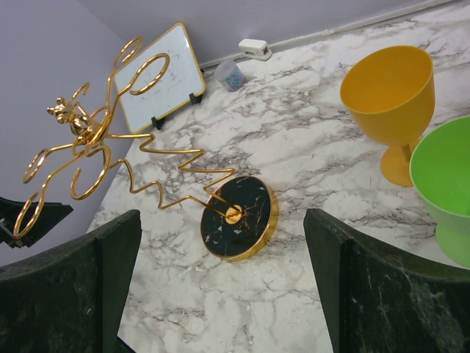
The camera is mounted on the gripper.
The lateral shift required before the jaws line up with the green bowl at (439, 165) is 7.2 in right.
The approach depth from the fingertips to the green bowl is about 3.2 in.
